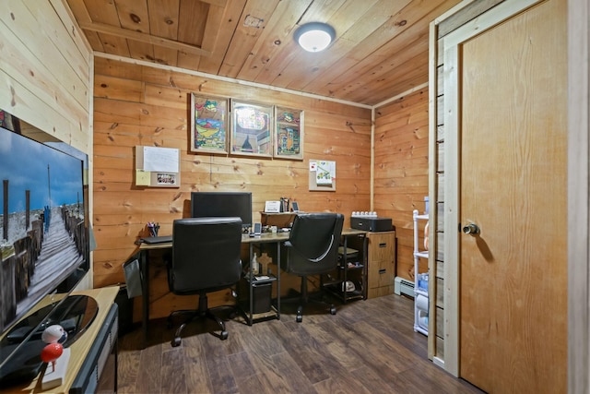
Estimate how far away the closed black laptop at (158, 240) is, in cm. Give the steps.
Endpoints: (141, 240), (172, 239)
Real span: about 26.2 cm
Apparent span = sqrt((172 - 141)^2 + (240 - 239)^2) = 31 px
Focal length: about 270 px
Distance from the camera = focal length * real span / apparent span = 270 * 26.2 / 31 = 228.2 cm
